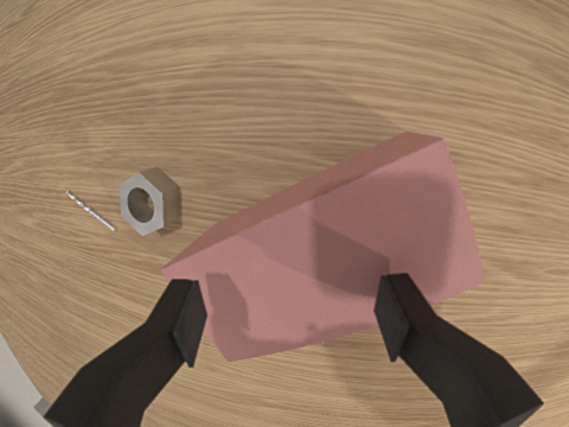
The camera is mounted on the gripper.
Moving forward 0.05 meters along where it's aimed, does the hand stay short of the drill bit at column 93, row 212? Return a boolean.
true

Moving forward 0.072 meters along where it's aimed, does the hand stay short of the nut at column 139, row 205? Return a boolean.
true

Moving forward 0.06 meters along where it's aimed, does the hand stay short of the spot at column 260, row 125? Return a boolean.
true

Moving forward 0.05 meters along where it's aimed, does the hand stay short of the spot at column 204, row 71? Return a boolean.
true

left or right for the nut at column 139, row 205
Left!

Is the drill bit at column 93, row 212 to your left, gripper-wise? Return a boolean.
true

